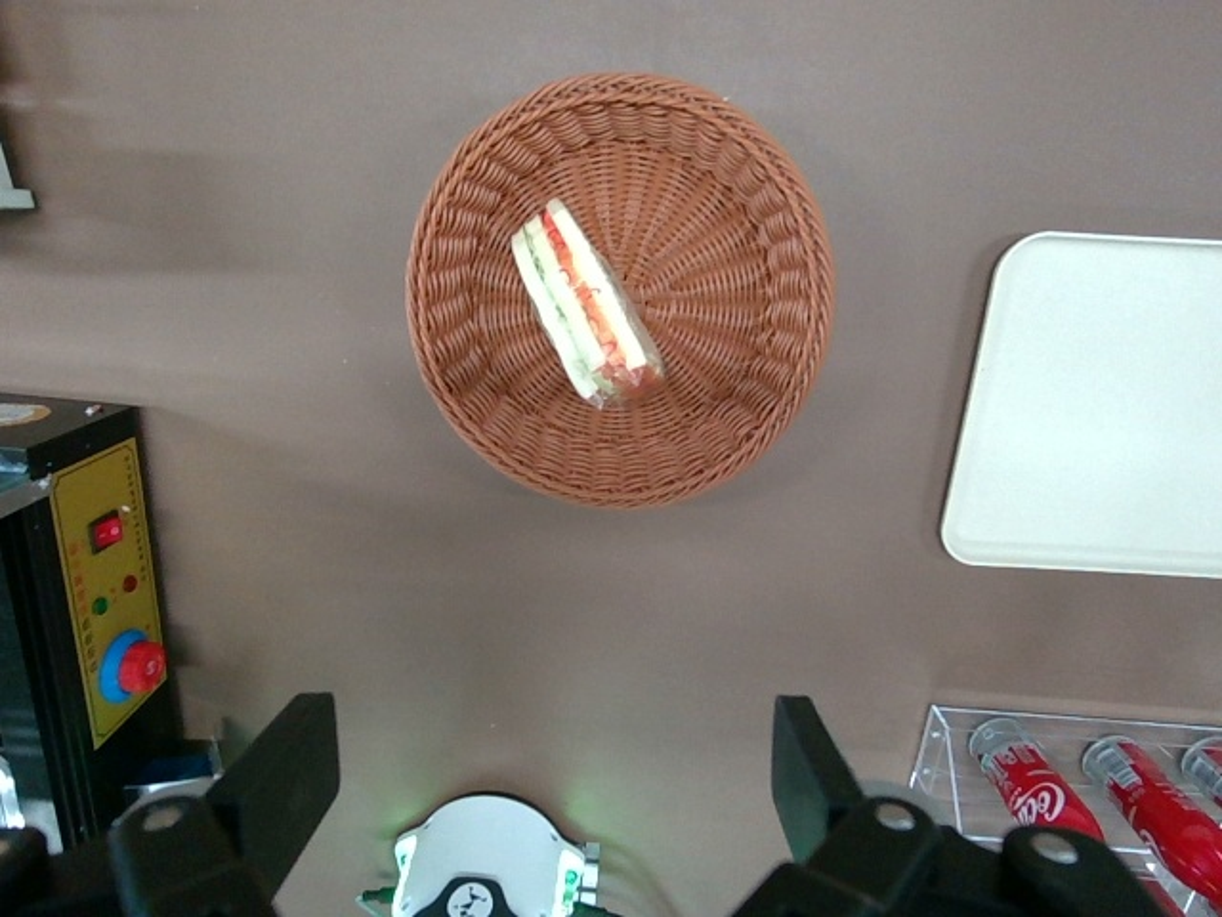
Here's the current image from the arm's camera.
Point to a black control box, then give the depth in inches. Answer: (86, 612), 21.5 in
Point to the sandwich. Answer: (583, 304)
Where in the image can you see any tray? Answer: (1108, 402)
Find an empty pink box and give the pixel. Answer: I don't see any empty pink box in this image.
